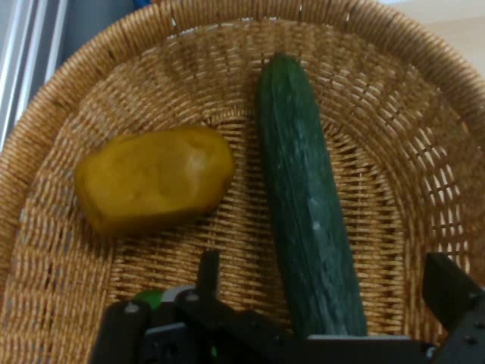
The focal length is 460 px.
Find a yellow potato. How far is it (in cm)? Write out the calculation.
Location: (156, 177)
Edge pixels: (75, 192), (235, 167)
Size in pixels = √((235 − 75)² + (192 − 167)²) = 162 px
True size ≈ 8.9 cm
Distance = focal length × true size ÷ size in pixels = 460 × 8.9 ÷ 162 = 25.3 cm
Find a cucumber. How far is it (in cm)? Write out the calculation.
Location: (303, 190)
Edge pixels: (269, 206), (336, 191)
Size in pixels = √((336 − 269)² + (206 − 191)²) = 69 px
True size ≈ 3.6 cm
Distance = focal length × true size ÷ size in pixels = 460 × 3.6 ÷ 69 = 24.0 cm
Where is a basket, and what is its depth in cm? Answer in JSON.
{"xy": [379, 92], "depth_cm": 25.6}
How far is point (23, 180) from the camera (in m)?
0.25
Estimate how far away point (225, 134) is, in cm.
29.5
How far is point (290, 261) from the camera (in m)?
0.22
